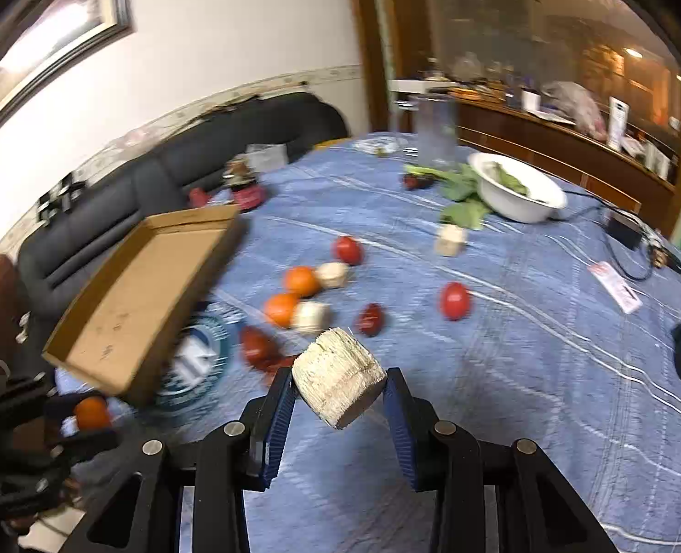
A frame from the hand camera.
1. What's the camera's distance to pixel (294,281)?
I'd estimate 26.8 centimeters.
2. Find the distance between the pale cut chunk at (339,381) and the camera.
That's 10.0 centimeters.
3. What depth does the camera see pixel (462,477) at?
Pixel (462,477) sits about 5.3 centimeters away.
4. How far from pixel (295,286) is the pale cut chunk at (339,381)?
Straight line: 17.5 centimeters.
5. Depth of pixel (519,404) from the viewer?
Roughly 16.6 centimeters from the viewpoint.
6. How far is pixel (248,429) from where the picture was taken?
7.4 centimeters from the camera.
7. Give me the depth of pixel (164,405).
It's about 20.1 centimeters away.
